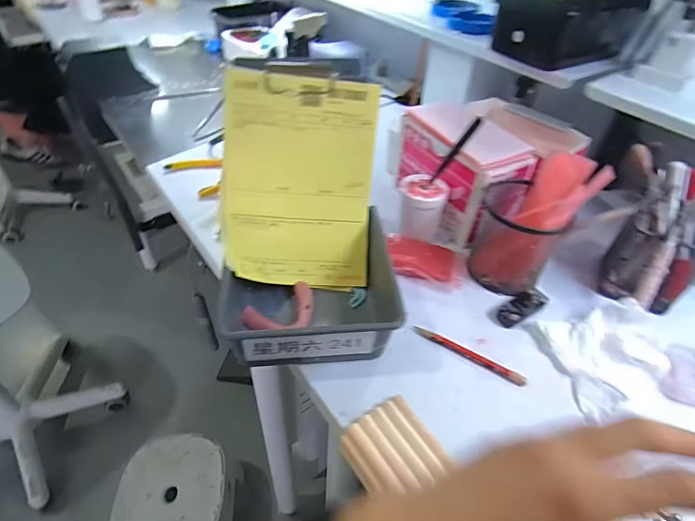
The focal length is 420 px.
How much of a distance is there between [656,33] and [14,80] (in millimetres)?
2075

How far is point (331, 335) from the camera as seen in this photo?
362 millimetres

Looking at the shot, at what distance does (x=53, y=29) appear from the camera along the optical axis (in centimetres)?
110.9

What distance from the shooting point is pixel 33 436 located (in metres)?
1.101

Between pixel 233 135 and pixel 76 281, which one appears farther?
pixel 76 281

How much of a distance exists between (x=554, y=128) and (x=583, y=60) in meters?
0.091

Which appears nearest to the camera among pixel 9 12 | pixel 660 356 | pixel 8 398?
pixel 660 356

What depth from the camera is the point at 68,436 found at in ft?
3.781

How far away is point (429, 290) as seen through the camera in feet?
1.510

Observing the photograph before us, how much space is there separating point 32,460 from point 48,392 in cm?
24.0

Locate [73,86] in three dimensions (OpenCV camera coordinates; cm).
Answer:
(-49.7, -31.5, 76.6)

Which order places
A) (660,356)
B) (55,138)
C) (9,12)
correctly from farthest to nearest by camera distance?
1. (55,138)
2. (9,12)
3. (660,356)

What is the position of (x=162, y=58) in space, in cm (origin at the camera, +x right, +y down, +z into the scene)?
(-45.7, -50.0, 104.3)

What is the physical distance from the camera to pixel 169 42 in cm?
105.7

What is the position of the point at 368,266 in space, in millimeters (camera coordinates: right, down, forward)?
(22, 7, 457)

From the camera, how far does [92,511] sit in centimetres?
110.8

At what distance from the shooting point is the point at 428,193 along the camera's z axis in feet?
1.605

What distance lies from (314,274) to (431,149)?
0.215 meters

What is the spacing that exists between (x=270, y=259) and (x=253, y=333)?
0.109 m

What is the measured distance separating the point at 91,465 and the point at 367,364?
112.0 cm

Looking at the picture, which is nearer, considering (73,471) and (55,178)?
(73,471)

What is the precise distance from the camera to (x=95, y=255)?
6.469ft
